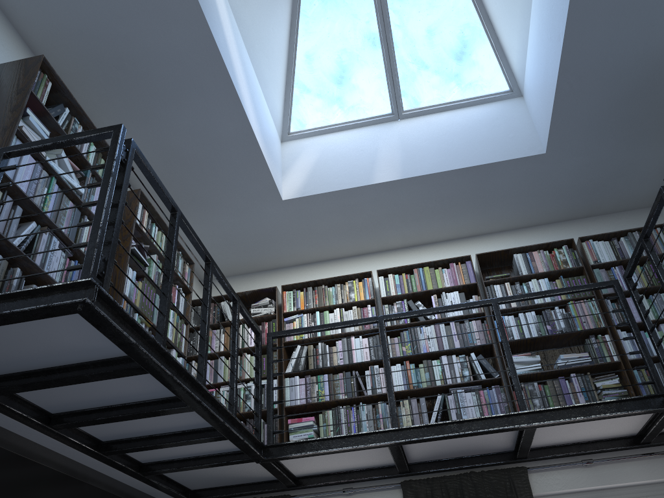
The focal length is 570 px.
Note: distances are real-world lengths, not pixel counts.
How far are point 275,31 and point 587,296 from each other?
3.38 m

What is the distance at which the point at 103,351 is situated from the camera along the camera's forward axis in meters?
2.53

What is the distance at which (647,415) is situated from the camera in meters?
3.87

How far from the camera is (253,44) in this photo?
180 inches

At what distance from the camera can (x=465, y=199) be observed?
5125 millimetres

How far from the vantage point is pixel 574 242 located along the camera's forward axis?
5.03 m

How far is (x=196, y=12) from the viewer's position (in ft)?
11.4

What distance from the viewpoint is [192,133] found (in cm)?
426

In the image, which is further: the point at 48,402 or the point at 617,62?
the point at 617,62

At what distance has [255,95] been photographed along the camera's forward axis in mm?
4586

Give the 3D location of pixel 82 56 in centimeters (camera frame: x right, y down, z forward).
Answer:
(-159, -108, 366)

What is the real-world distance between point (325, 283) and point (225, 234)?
104 centimetres

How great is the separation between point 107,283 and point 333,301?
3.13 meters

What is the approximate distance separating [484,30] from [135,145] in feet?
11.2

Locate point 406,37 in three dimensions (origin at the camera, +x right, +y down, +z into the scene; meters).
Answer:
(0.64, -1.62, 4.96)

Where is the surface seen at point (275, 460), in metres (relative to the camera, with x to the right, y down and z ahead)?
(-0.37, 1.56, 3.83)

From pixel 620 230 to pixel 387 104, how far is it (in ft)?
7.63

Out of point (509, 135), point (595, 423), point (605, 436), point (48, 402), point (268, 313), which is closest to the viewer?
point (48, 402)

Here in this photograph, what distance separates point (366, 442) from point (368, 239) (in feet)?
7.16

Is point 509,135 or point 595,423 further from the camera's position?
point 509,135

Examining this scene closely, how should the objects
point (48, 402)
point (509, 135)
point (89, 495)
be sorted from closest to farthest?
point (48, 402) < point (89, 495) < point (509, 135)

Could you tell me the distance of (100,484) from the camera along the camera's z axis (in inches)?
147

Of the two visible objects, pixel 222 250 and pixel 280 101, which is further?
pixel 222 250
